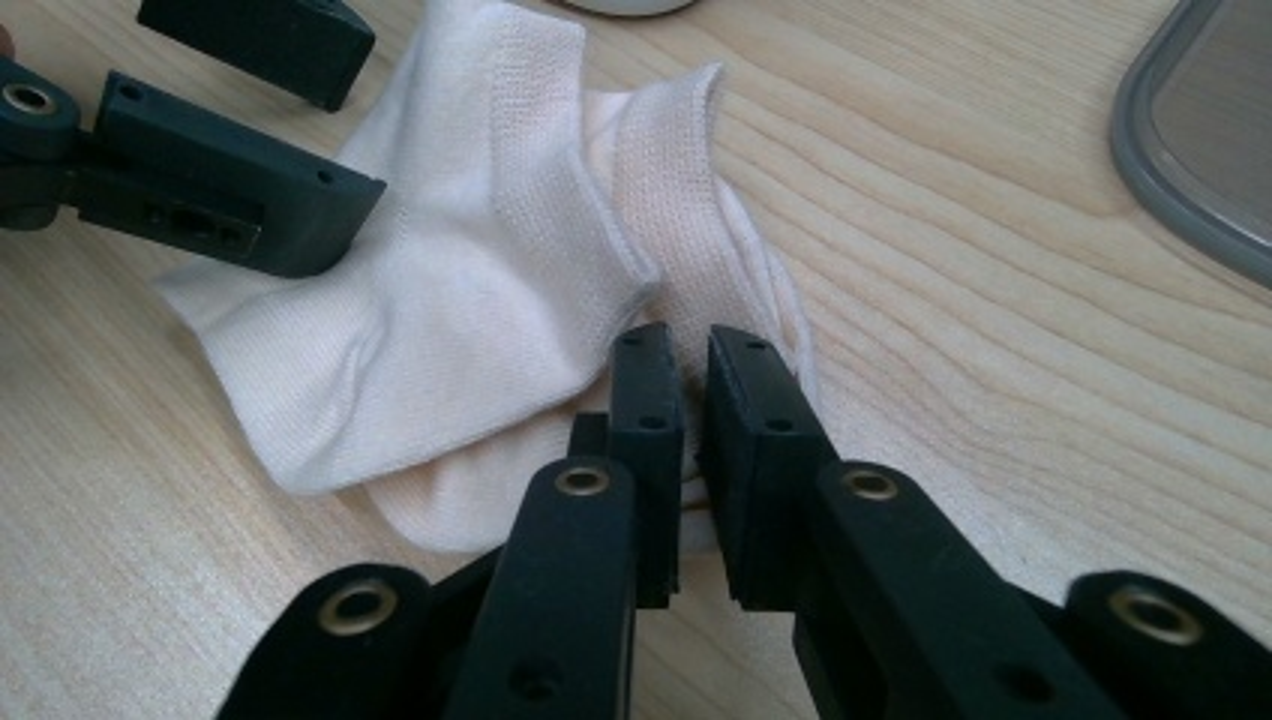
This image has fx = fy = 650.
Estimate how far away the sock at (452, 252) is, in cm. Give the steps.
Real size ≈ 7.6 cm
Edges: (258, 451), (581, 121)
Size in pixels = √((581 − 258)² + (451 − 121)²) = 462 px
Distance = focal length × real size / size in pixels = 650 × 7.6 / 462 = 10.7 cm
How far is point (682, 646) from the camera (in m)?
0.100
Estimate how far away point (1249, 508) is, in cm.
11.0
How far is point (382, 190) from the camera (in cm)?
11.5
